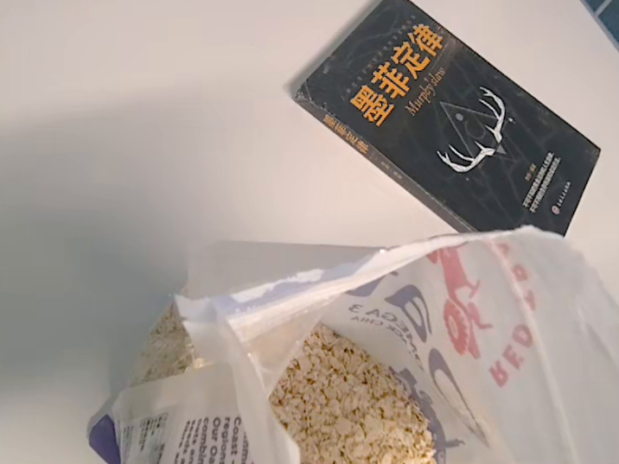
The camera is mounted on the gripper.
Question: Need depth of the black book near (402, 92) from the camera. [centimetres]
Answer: 43.1 cm

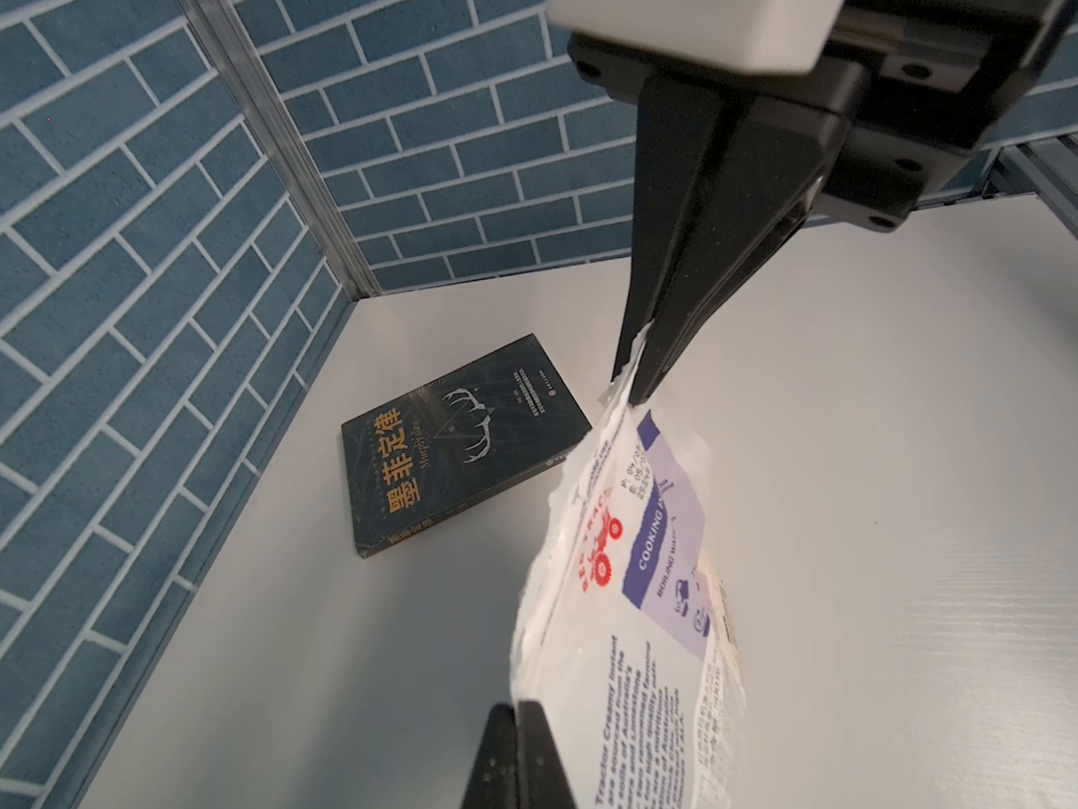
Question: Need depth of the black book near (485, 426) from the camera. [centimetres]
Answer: 42.0 cm

